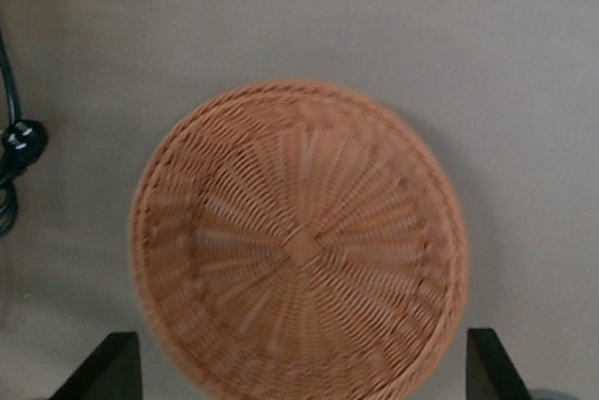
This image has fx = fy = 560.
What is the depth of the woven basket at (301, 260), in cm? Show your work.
True span ≈ 29.0 cm
Opposite edges: (132, 254), (468, 254)
Apparent span = 468 − 132 = 336 px
Distance = focal length × true span ÷ apparent span = 560 × 29.0 ÷ 336 = 48.3 cm
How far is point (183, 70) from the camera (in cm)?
52.7
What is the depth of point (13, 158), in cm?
54.3
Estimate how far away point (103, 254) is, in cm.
55.9
